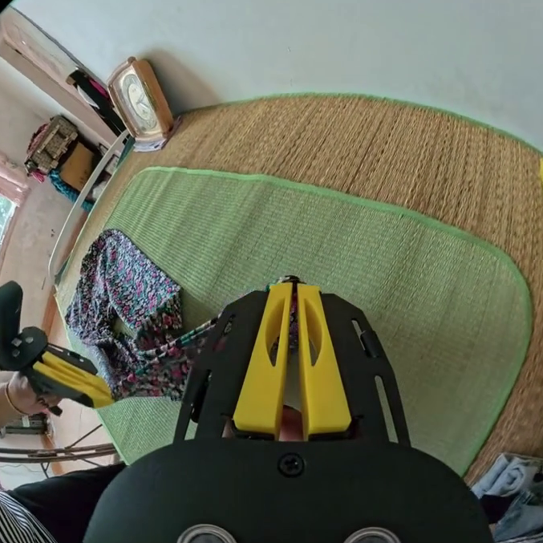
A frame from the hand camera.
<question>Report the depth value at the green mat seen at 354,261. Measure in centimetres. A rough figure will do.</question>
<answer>27 cm</answer>
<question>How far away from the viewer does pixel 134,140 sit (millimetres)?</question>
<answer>807 mm</answer>
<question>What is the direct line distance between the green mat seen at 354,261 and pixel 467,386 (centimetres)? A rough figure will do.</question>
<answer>20 cm</answer>
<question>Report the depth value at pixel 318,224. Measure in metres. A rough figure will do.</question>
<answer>0.31 m</answer>
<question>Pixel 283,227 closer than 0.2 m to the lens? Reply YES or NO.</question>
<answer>NO</answer>
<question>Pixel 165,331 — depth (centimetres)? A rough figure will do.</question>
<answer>35 cm</answer>
